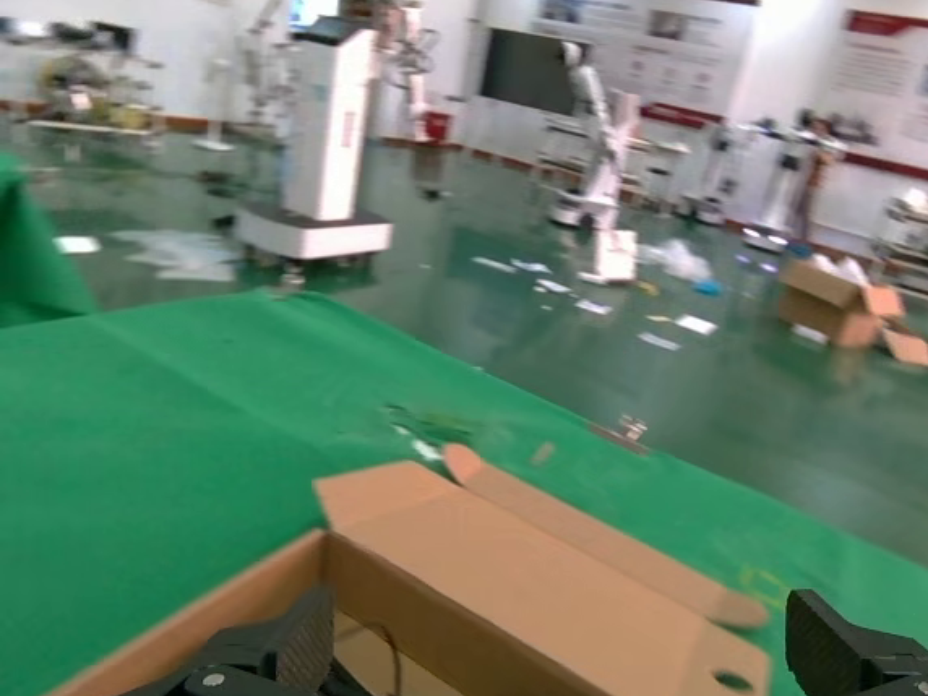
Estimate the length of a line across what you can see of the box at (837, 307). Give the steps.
Real size ≈ 56.3 cm
Edge pixels: (784, 291), (881, 322)
Size in the image = √((881 - 784)² + (322 - 291)²) = 102 px
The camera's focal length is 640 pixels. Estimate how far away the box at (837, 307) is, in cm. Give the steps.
Distance from the camera = focal length · real size / size in the image = 640 · 56.3 / 102 = 353.3 cm
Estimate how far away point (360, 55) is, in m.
2.76
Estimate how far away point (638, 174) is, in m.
5.94
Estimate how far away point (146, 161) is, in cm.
442.9
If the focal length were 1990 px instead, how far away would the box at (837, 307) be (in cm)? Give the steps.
Distance from the camera = focal length · real size / size in the image = 1990 · 56.3 / 102 = 1098.4 cm
